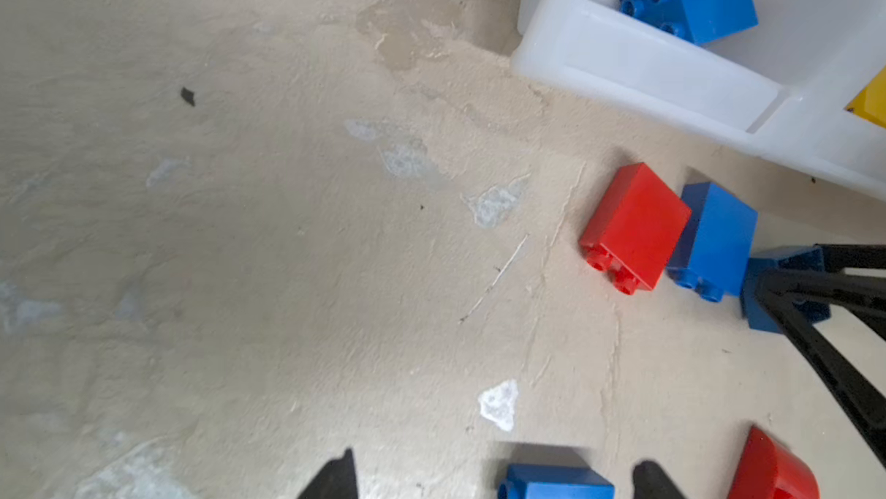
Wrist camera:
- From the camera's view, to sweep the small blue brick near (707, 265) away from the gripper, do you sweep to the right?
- Yes.
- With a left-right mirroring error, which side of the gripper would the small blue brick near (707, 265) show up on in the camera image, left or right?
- Left.
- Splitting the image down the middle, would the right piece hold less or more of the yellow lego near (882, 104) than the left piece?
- More.
